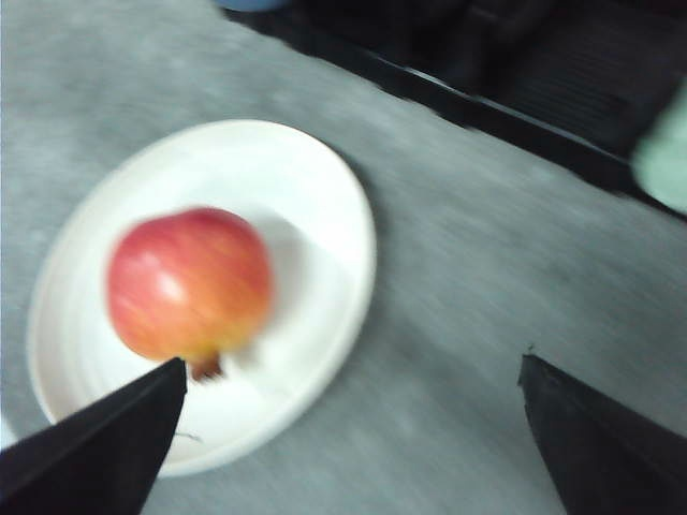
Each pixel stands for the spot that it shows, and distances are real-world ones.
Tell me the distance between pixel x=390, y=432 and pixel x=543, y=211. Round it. approximately 0.13 meters
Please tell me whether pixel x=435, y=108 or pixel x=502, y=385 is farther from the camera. pixel x=435, y=108
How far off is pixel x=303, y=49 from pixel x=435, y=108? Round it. approximately 0.11 meters
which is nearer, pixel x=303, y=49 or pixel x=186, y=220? pixel x=186, y=220
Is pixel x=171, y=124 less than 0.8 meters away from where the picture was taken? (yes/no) yes
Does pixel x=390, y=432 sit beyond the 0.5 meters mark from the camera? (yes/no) no
